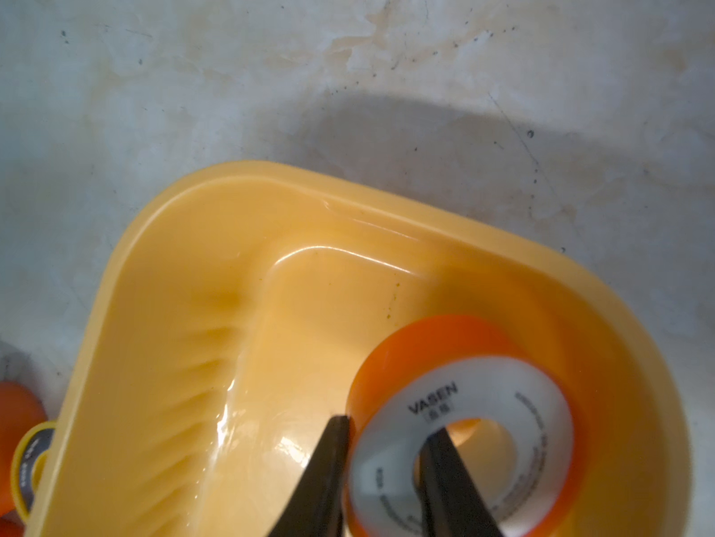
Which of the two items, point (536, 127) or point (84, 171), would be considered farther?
point (84, 171)

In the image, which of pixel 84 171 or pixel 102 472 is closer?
pixel 102 472

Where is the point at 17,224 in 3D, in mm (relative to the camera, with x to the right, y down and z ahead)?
(-207, -25, 194)

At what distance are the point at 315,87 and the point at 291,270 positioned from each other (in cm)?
8.8

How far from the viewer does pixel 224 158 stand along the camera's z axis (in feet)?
0.538

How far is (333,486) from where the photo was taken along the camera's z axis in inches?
2.63

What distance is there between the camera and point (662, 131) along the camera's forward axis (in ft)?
0.392

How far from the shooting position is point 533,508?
0.265 ft

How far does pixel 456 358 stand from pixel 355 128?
4.59 inches

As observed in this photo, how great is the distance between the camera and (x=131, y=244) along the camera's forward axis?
102 millimetres

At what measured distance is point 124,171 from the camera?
17.8 centimetres

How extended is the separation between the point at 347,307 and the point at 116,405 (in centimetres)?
9.3

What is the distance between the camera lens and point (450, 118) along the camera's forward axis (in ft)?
0.455

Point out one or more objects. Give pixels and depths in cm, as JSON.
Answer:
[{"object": "storage box", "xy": [143, 260], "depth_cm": 10.7}]

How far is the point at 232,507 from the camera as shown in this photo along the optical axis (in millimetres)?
155

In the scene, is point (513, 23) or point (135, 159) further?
point (135, 159)

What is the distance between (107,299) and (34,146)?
0.547ft

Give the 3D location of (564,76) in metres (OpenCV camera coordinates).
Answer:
(0.093, -0.080, 0.128)
